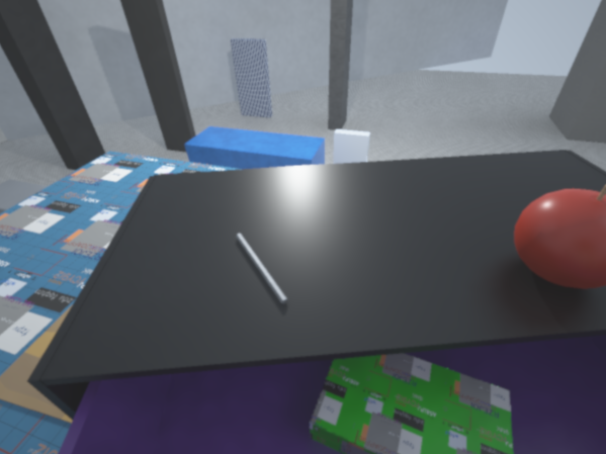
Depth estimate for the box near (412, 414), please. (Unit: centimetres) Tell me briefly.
Roughly 27.6 cm.
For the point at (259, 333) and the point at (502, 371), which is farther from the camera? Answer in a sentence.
I'd go with the point at (502, 371).
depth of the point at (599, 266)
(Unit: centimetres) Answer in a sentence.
The camera is 19.3 cm from the point at (599, 266).
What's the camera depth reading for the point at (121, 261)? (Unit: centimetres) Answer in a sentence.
I'd say 26.3 cm.
